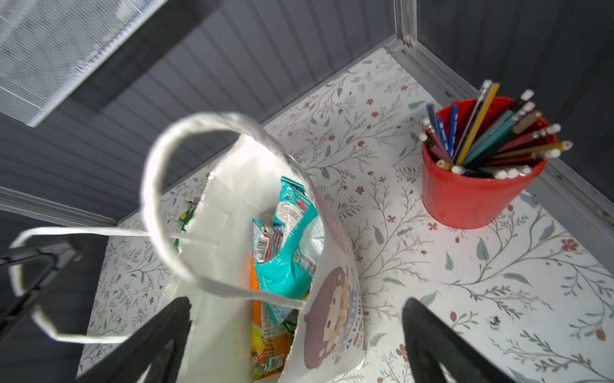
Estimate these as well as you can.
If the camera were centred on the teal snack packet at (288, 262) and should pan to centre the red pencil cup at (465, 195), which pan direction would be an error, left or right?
left

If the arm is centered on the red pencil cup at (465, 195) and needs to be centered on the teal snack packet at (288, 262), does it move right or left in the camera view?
left

